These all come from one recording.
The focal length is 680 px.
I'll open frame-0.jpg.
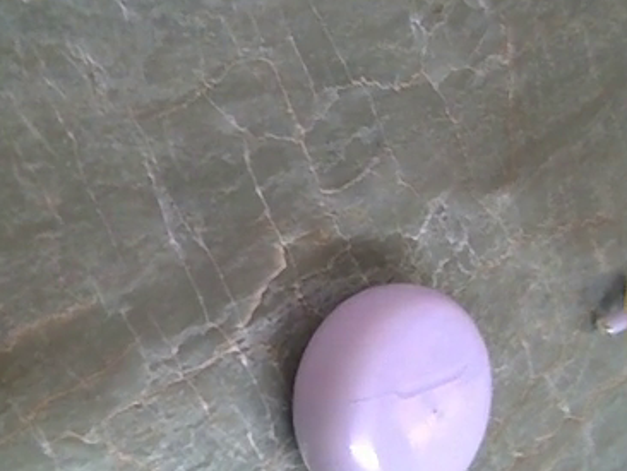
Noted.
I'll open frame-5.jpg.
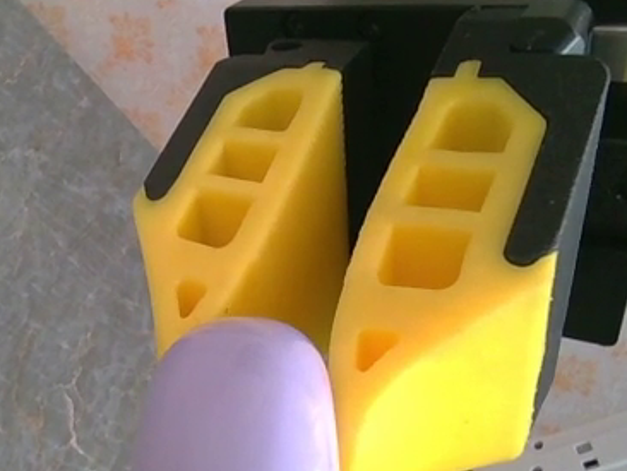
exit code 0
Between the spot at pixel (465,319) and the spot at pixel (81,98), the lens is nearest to the spot at pixel (465,319).
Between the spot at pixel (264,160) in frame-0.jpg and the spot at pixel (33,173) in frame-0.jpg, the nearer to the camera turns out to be the spot at pixel (33,173) in frame-0.jpg.
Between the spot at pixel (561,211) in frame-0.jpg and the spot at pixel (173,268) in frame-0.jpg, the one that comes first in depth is the spot at pixel (173,268) in frame-0.jpg.
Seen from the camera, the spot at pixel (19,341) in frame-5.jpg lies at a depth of 39.6 cm.
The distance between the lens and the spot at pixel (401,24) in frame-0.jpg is 16.1 cm.
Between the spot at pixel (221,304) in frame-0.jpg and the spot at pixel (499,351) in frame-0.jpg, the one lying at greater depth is the spot at pixel (499,351) in frame-0.jpg.
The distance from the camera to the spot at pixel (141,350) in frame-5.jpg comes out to 47.9 cm.
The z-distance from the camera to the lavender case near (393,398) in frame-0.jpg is 13.3 cm.
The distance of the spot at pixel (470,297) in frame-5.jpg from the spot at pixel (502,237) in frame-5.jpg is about 1.0 cm.
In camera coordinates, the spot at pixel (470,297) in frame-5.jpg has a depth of 8.6 cm.
